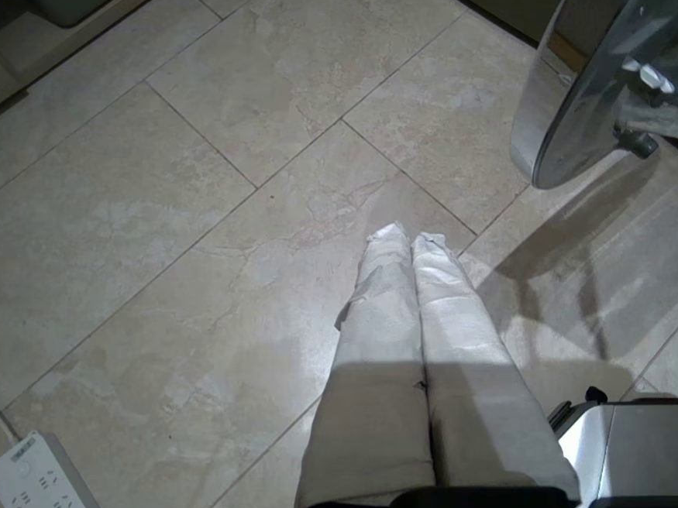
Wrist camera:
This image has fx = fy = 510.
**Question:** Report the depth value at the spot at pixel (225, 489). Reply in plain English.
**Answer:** Maybe 73.6 cm.

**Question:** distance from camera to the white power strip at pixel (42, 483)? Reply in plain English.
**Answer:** About 73.1 cm from the camera.

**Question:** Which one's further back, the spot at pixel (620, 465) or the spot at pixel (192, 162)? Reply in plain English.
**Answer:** The spot at pixel (192, 162) is more distant.

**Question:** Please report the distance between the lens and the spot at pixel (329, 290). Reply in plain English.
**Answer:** It's roughly 82.7 cm from the lens.

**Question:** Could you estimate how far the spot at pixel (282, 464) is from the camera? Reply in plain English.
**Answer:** 74.3 cm, roughly.

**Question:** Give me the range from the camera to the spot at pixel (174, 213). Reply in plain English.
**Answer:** It's 88.6 cm away.

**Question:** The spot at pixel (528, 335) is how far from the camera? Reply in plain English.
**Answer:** Around 78.5 cm.

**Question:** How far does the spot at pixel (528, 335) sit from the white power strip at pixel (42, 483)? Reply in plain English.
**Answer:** 75.7 cm

